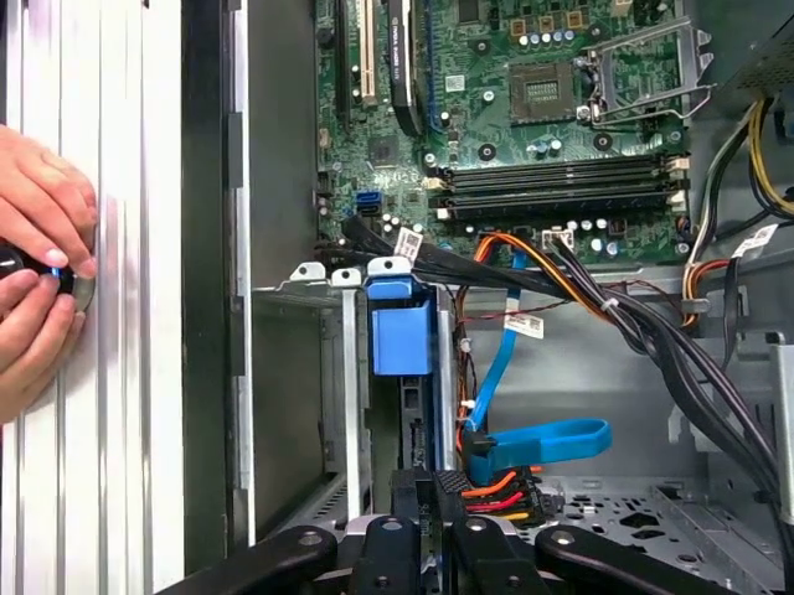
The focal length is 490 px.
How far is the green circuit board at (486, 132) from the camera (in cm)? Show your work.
True size ~ 24.6 cm
Edges: (319, 132), (685, 132)
Size in pixels = 685 - 319 = 366 px
Distance = focal length * true size / size in pixels = 490 * 24.6 / 366 = 32.9 cm
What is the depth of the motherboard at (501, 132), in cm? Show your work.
True size ~ 24.6 cm
Edges: (318, 132), (685, 132)
Size in pixels = 685 - 318 = 367 px
Distance = focal length * true size / size in pixels = 490 * 24.6 / 367 = 32.8 cm
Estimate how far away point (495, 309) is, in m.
0.288
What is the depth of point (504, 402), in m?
0.344
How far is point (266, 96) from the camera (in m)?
0.250
